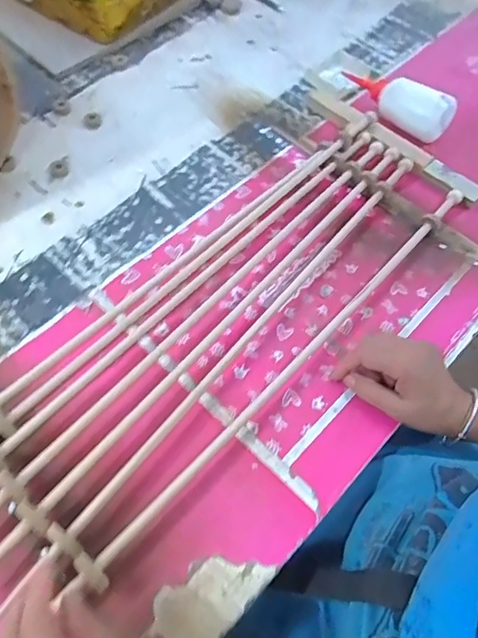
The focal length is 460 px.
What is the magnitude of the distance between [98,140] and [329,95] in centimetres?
35.6

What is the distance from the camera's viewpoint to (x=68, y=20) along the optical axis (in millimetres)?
774

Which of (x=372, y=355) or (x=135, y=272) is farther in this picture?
(x=135, y=272)

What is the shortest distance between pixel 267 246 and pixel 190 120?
0.893ft

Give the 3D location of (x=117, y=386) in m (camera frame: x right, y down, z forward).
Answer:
(-0.131, 0.074, 0.488)

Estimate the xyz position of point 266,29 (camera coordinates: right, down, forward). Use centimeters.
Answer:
(4.6, -49.5, 82.9)

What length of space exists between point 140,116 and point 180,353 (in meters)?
0.403

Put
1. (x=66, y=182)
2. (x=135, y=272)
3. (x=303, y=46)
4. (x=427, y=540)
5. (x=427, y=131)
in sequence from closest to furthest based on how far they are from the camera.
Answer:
(x=427, y=540) → (x=135, y=272) → (x=66, y=182) → (x=427, y=131) → (x=303, y=46)

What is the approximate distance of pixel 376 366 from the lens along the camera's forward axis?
46.9 centimetres

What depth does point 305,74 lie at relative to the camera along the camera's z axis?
0.762 metres

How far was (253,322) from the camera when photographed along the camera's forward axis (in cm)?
54.2

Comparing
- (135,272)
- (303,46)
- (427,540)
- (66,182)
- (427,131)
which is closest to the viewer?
(427,540)

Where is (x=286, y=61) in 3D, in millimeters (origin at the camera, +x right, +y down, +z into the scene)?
(76, -418, 785)

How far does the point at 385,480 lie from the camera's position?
455 mm

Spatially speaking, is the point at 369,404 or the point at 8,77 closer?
the point at 369,404

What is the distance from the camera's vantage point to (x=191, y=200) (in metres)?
0.626

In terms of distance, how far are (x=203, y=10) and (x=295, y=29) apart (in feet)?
0.544

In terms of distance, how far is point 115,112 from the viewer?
0.700 m

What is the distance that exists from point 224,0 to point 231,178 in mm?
421

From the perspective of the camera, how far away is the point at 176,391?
1.608 feet

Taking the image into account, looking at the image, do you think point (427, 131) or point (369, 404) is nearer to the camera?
point (369, 404)

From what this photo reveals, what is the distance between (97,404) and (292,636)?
298 mm

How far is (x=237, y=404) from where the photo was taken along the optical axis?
485 millimetres
